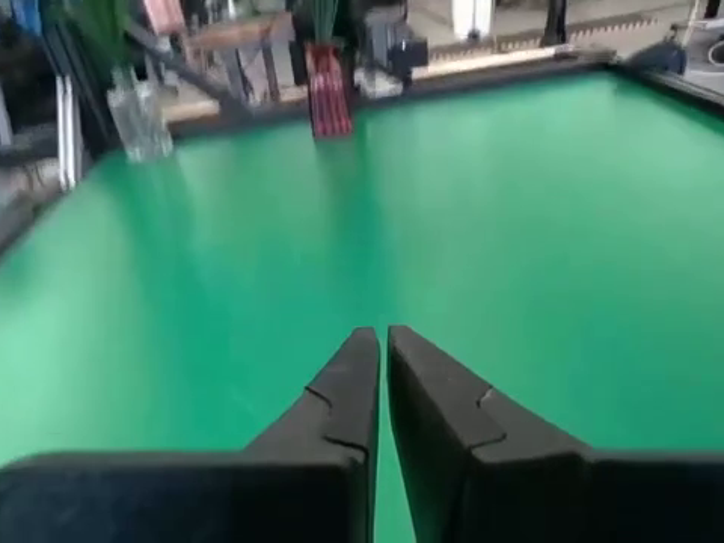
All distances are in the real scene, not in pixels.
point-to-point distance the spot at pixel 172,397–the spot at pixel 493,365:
180 mm
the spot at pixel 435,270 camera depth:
349 mm
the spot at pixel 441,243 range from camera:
376 mm
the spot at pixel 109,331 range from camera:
332 mm
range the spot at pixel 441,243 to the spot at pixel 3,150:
694 mm
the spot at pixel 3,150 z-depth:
691 mm
